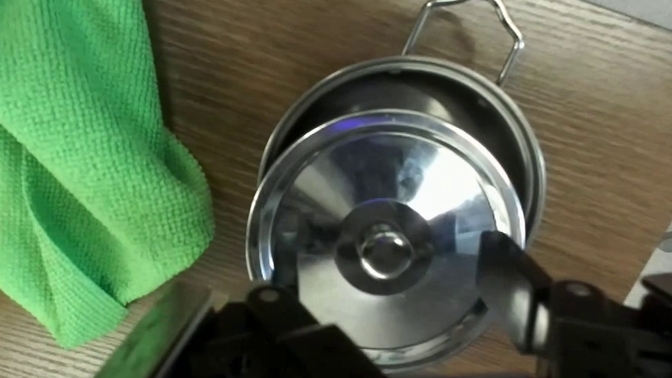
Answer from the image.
<question>I'd like to know the distance between pixel (331, 96) and pixel (22, 190). Give it in mm. Digits only.</question>
<answer>119</answer>
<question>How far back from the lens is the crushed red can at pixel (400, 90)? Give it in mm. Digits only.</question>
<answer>crushed red can not found</answer>
<question>Let me know the depth of the crumpled green cloth at pixel (44, 144). Give it in mm. Digits only.</question>
<answer>160</answer>
